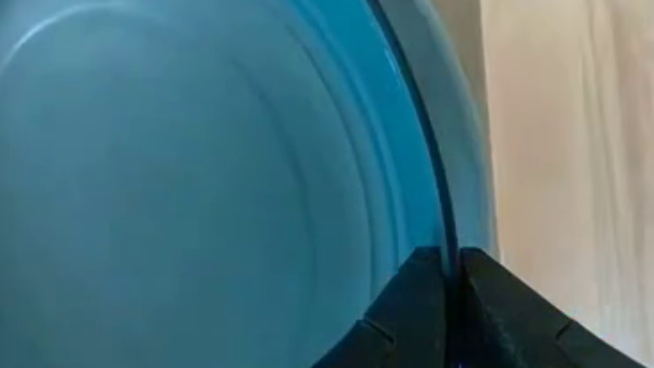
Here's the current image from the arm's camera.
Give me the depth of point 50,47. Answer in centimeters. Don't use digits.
sixteen centimetres
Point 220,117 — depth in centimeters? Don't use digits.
fourteen centimetres
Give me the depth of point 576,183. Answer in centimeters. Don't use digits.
twenty-seven centimetres
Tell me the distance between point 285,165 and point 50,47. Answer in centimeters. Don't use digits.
eight centimetres
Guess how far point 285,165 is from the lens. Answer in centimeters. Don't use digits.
fourteen centimetres
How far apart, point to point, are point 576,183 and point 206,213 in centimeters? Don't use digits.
twenty centimetres
